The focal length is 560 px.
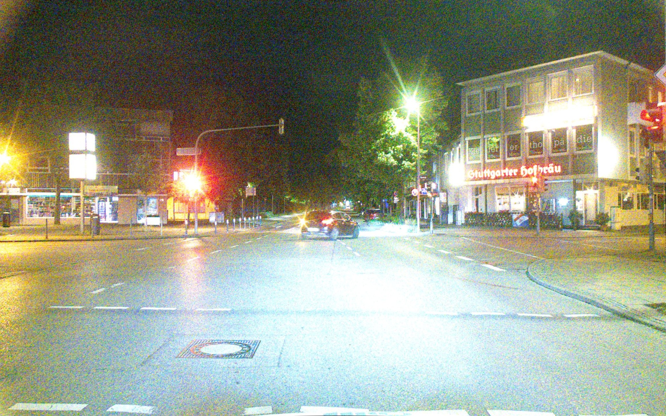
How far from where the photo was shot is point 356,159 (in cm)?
4467

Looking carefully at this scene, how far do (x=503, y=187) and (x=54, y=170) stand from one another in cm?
3503

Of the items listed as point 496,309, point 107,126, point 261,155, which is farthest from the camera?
point 261,155

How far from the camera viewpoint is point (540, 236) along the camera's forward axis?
97.5 feet

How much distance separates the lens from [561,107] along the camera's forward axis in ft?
116

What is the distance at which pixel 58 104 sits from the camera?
51.2 meters

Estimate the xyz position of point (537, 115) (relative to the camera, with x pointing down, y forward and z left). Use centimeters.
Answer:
(-550, 3617, -1283)

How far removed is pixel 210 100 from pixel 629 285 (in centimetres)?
5423

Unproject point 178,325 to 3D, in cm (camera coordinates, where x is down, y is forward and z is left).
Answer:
(149, 728, 208)

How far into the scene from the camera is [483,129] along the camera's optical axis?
39.5 m

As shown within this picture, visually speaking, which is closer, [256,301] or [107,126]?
[256,301]

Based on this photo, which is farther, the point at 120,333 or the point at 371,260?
the point at 371,260

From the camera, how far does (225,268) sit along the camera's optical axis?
1414 cm

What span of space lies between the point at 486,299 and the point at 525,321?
1.99 m

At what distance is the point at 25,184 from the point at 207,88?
793 inches

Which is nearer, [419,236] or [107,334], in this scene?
[107,334]

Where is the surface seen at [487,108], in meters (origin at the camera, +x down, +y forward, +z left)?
(-6.47, 39.51, -10.49)

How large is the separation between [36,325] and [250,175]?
53258mm

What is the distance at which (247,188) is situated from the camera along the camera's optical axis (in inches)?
2189

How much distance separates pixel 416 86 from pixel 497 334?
3617cm

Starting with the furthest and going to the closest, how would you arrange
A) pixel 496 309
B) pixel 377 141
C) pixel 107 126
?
pixel 107 126 > pixel 377 141 > pixel 496 309

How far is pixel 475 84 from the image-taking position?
4025cm

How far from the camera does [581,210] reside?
36535 mm
